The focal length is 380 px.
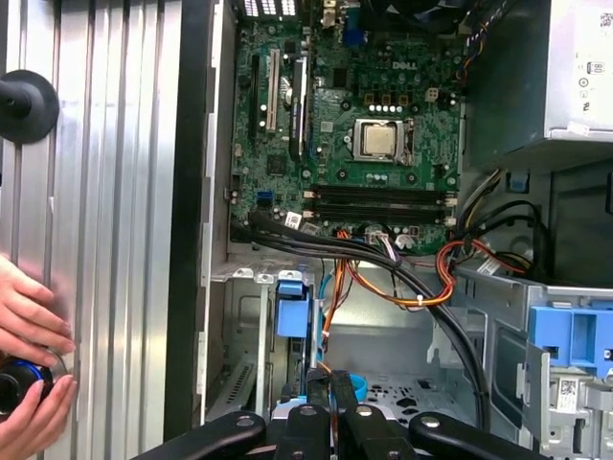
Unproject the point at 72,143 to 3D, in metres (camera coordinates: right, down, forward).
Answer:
(-0.271, -0.105, 0.434)

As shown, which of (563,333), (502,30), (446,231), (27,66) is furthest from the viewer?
(27,66)

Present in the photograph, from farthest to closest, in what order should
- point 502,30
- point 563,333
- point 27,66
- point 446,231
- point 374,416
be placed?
point 27,66
point 446,231
point 502,30
point 563,333
point 374,416

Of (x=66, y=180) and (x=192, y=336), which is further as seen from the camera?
(x=66, y=180)

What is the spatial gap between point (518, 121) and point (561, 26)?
2.69 inches

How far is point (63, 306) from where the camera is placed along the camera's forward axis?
1.428 feet

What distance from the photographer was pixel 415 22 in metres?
0.345

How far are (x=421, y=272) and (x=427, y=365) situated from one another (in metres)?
0.109

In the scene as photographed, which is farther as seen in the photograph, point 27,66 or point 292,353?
point 27,66

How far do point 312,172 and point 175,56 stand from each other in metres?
0.209

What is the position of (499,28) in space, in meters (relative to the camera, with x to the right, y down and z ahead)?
(0.176, -0.188, 0.342)

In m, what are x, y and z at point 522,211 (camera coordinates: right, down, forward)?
(0.240, -0.025, 0.418)

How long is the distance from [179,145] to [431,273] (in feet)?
0.971

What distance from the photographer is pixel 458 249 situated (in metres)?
0.397

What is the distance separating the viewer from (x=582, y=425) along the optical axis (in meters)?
0.269

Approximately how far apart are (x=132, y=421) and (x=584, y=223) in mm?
530

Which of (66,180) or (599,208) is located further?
(66,180)

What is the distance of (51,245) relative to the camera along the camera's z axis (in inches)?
17.21

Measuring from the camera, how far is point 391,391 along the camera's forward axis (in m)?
0.406

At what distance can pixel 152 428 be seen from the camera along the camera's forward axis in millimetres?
438

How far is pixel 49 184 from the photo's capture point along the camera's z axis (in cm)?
43.5

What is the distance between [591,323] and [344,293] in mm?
231

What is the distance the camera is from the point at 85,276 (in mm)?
435
